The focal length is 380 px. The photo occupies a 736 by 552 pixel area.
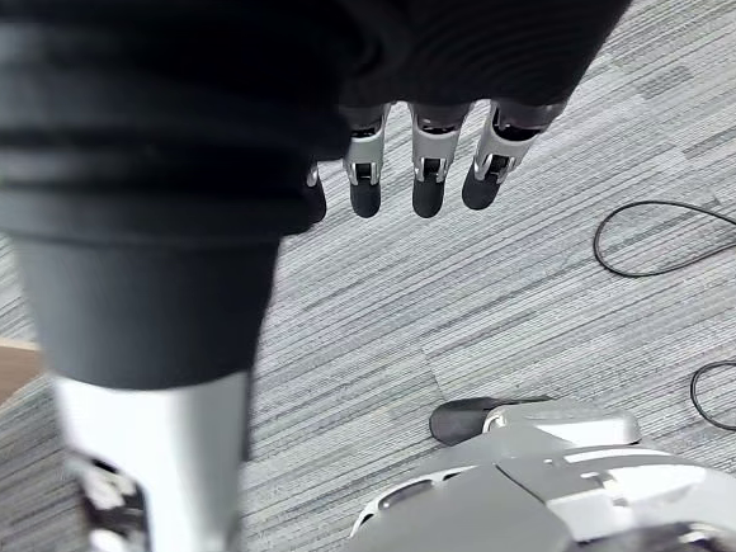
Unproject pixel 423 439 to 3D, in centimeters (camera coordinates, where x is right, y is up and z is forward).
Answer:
(8.9, -26.3, 59.5)

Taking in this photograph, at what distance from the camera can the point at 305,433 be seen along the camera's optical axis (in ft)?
2.14

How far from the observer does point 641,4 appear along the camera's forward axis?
0.67 metres

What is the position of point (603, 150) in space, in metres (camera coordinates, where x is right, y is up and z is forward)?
(0.379, 0.201, 0.626)

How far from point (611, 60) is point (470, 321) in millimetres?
502

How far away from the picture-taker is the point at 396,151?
736 mm

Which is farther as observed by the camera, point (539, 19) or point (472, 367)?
point (472, 367)

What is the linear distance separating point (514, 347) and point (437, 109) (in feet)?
1.76

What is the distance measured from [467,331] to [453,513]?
20.97 inches

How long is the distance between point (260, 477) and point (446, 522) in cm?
66.5

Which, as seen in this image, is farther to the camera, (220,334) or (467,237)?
(467,237)

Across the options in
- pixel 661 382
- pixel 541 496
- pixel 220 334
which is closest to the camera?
pixel 220 334

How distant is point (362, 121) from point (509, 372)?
21.36 inches

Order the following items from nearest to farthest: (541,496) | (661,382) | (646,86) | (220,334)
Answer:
(220,334) → (541,496) → (661,382) → (646,86)

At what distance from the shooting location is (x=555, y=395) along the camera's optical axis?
1.834ft

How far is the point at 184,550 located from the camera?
68 millimetres

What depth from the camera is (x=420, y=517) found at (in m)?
0.10

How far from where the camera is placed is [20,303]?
94.2 cm

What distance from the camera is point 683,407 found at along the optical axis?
513 millimetres

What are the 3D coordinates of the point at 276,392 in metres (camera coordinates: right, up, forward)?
(-0.168, -0.214, 0.686)

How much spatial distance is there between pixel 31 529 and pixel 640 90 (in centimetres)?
144.6

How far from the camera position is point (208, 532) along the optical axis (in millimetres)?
70

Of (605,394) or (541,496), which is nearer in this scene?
(541,496)
